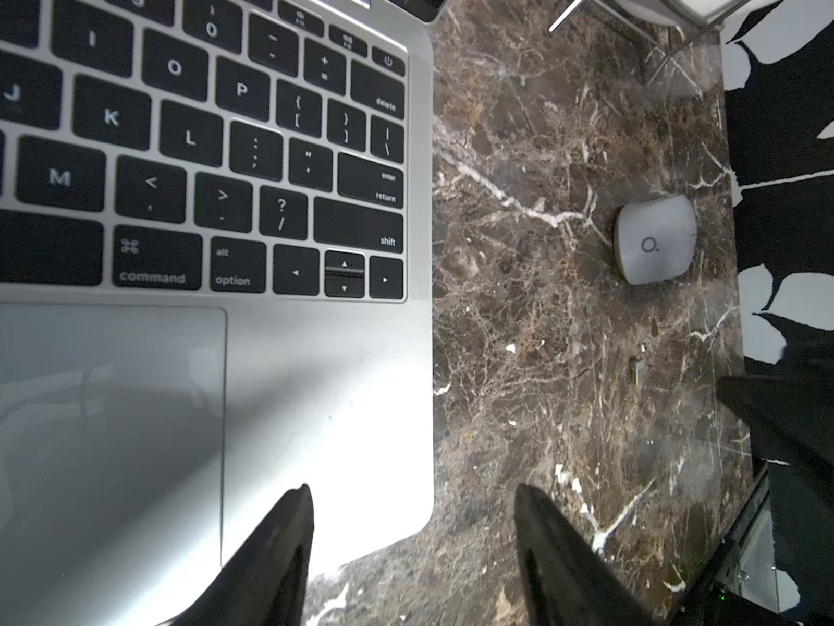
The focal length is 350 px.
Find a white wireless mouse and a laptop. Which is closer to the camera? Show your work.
White wireless mouse: at (655, 227), depth ≈ 26.8 cm
Laptop: at (175, 159), depth ≈ 10.7 cm
Comparison: 10.7 < 26.8
Answer: laptop
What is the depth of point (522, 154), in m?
0.221
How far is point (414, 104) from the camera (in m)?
0.161
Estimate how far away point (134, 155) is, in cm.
10.1
